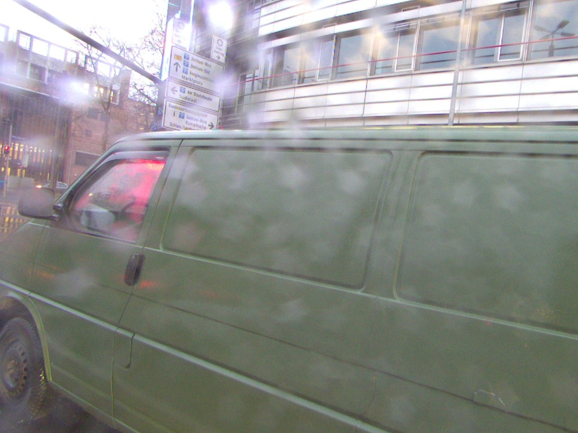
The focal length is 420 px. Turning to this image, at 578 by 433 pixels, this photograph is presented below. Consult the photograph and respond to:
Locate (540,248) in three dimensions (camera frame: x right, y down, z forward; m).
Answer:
(0.78, 0.10, 1.24)

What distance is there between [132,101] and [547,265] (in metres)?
16.4

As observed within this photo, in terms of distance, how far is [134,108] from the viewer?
622 inches

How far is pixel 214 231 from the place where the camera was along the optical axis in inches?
78.9

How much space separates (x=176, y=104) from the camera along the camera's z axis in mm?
16024

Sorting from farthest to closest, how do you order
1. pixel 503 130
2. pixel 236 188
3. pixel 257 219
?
pixel 236 188 > pixel 257 219 > pixel 503 130

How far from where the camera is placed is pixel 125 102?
15.6 metres

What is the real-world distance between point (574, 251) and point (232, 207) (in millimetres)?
1326

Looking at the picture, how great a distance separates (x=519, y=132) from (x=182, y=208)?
152 cm

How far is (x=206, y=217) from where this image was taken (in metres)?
2.02

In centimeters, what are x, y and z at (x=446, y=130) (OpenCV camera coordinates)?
(58, -31, 152)

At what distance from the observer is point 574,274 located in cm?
117

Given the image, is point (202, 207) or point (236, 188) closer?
point (236, 188)

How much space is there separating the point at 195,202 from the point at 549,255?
154 centimetres

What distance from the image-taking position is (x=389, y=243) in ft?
4.89

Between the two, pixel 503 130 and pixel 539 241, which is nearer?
pixel 539 241

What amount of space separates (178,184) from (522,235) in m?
1.62

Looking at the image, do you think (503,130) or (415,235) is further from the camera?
(503,130)

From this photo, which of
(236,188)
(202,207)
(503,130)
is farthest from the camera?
(202,207)

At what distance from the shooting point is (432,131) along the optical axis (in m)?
1.55

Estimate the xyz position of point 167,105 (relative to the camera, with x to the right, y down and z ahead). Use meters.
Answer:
(-4.30, -3.81, 15.81)

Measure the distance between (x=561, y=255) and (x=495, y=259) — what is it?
0.23 metres

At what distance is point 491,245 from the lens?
116cm
